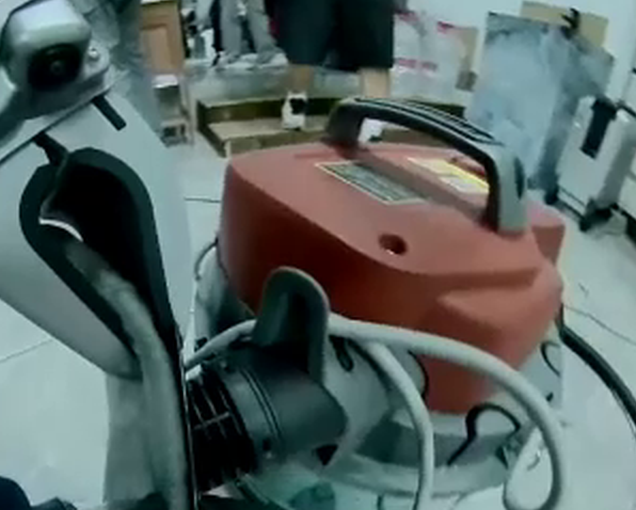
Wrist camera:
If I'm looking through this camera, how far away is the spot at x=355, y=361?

13.5cm

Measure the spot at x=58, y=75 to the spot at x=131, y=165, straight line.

4.3cm

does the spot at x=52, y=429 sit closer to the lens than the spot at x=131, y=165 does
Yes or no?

no

